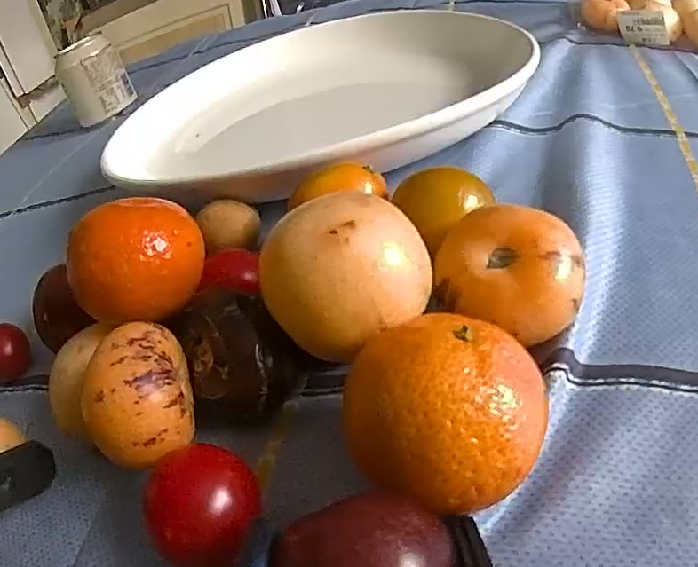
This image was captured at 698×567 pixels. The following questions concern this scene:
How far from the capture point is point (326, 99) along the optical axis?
0.34m

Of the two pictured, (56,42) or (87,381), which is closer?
(87,381)

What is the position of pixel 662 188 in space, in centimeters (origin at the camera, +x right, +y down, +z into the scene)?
(13.2, -4.7, 20.5)

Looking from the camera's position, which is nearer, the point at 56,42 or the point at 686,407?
the point at 686,407

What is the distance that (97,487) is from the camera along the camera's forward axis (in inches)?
6.17

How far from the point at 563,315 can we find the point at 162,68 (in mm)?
602

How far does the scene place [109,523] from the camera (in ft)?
0.47

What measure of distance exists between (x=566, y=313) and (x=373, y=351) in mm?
56

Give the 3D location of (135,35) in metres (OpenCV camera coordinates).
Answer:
(-0.582, -0.722, 1.338)

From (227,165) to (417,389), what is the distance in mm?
222

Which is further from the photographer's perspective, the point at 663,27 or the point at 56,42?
the point at 56,42

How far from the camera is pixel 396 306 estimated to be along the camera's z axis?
0.440ft

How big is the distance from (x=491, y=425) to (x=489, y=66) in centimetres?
25.7

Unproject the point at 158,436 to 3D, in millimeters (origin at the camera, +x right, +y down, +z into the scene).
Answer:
(-49, 37, 129)

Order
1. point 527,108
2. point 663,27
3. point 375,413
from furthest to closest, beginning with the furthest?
point 663,27 → point 527,108 → point 375,413

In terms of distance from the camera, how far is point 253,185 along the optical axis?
0.714 feet

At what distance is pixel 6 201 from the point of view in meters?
0.41

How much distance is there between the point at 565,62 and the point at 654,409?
0.28m

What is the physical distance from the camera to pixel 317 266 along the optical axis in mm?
134

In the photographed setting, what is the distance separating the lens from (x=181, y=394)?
138 millimetres

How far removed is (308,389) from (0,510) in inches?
4.25

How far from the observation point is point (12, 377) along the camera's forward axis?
0.21 metres

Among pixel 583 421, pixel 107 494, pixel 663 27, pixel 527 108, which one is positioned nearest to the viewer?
pixel 583 421
